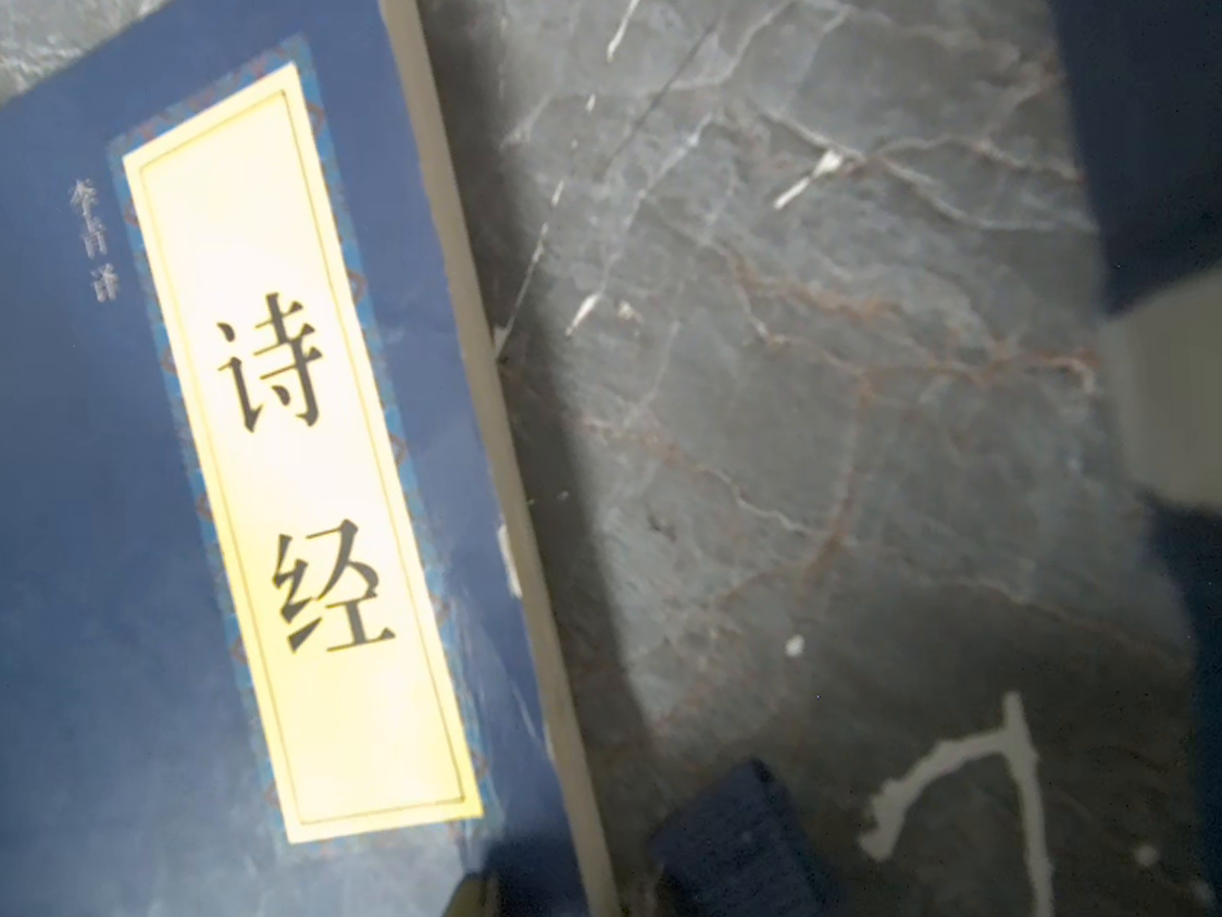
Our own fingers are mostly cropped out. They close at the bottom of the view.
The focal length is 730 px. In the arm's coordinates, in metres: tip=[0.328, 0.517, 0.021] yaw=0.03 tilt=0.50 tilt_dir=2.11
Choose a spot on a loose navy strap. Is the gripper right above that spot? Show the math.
Loose navy strap: at (745, 913)
Where the gripper would land: (563, 906)
Gap right in the picture ≈ 0.023 m
Gap up in the picture ≈ 0.002 m
Picture right, in the arm's axes = (cos(yaw), sin(yaw)) = (cos(0.03), sin(0.03)) = (1.000, 0.030)
Picture up, in the arm's axes = (-sin(yaw), cos(yaw)) = (-0.030, 1.000)
Move = gap right × picture right + gap up × picture up = 0.023 × (1.000, 0.030) + 0.002 × (-0.030, 1.000) = (0.023, 0.003) m
Target = tip + move = (0.328, 0.517) + (0.023, 0.003) = (0.351, 0.520) m
Distance to move = √(0.023² + 0.003²) = 0.023 m
Lined up (within 0.02 m)? 0.023 ≥ 0.02, so no
